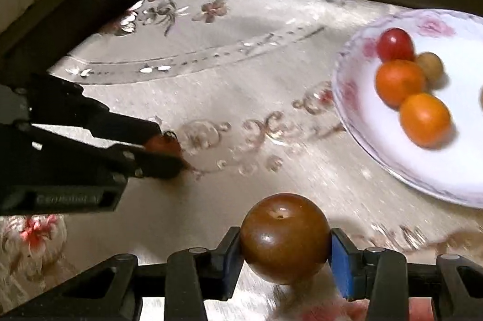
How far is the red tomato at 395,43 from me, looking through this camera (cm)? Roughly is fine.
About 22 cm
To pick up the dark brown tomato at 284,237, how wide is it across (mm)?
About 35 mm
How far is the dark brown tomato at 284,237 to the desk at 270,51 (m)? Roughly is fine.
About 0.22 m
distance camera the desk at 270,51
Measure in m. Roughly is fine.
About 0.30 m
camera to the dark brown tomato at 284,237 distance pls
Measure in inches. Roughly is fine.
About 5 in
